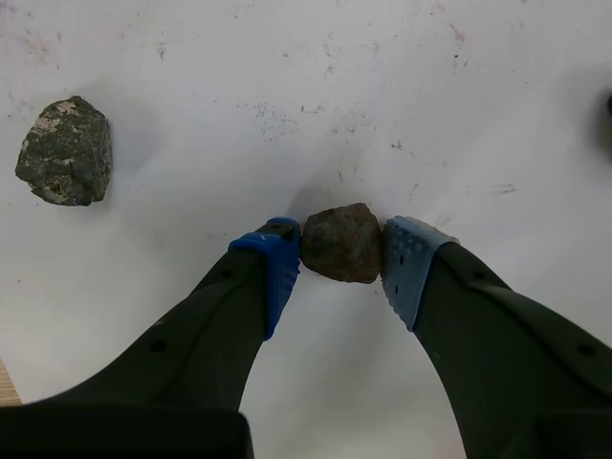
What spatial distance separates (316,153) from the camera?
0.11 m

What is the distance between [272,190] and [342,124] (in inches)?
1.11

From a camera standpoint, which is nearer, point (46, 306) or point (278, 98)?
point (278, 98)

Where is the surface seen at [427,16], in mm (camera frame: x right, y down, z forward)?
(30, -55, 94)

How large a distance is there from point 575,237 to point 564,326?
0.06m

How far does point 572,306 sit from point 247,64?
0.436 ft

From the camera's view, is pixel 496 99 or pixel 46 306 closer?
pixel 496 99

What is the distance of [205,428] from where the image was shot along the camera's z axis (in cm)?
4.9

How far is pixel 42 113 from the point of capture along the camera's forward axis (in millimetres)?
94

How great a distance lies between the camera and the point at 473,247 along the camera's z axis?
0.396 ft

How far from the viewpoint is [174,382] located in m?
0.07

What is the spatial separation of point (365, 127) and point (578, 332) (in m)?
0.07

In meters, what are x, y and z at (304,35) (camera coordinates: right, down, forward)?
(-0.001, -0.051, 0.096)

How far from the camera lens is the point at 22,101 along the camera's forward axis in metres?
0.10

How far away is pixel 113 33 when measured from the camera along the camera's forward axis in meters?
0.10

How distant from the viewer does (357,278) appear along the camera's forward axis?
123mm

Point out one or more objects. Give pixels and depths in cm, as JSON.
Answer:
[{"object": "brown mineral", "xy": [341, 238], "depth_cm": 11.5}, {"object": "white paper", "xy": [460, 115], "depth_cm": 10.4}]

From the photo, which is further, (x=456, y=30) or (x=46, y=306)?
(x=46, y=306)
